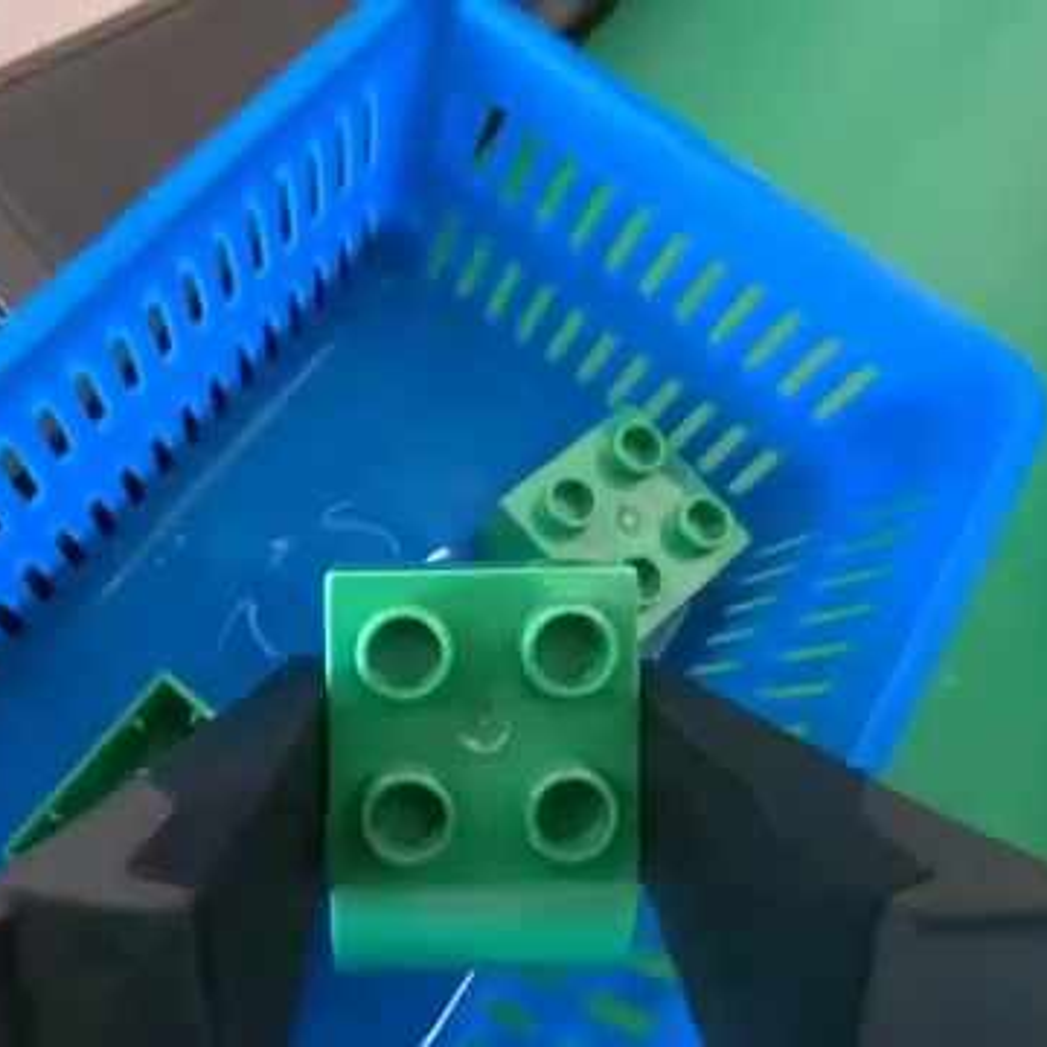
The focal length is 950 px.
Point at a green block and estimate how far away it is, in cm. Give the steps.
Position in the image: (481, 841)
Edge pixels: (482, 568), (482, 961)
Apparent size = 961 - 568 = 393 px
Real size ≈ 4.0 cm
Depth = focal length × real size / apparent size = 950 × 4.0 / 393 = 9.7 cm
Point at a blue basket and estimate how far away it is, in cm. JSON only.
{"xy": [455, 257], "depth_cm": 16.9}
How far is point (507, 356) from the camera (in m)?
0.173
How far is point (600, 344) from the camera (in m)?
0.160
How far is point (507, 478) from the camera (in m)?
0.166
